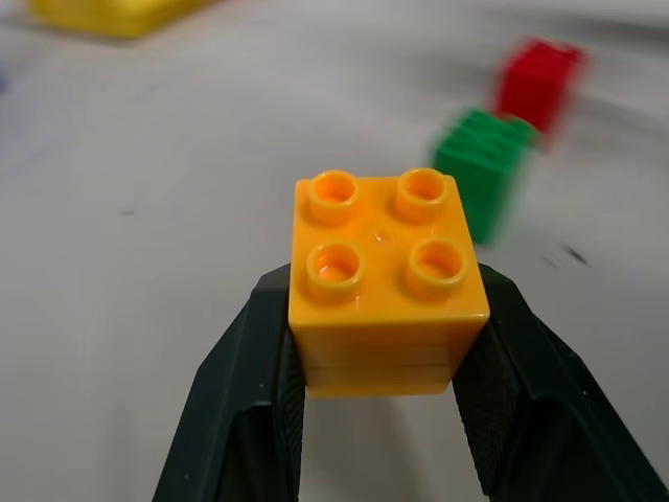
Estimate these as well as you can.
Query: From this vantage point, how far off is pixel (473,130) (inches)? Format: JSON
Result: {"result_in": 6}
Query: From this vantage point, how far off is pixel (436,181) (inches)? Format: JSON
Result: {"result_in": 3}
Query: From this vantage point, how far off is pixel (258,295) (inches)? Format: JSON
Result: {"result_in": 3}
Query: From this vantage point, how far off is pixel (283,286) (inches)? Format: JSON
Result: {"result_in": 3}
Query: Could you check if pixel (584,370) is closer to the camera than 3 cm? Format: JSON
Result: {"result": false}
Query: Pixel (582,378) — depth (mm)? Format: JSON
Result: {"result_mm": 61}
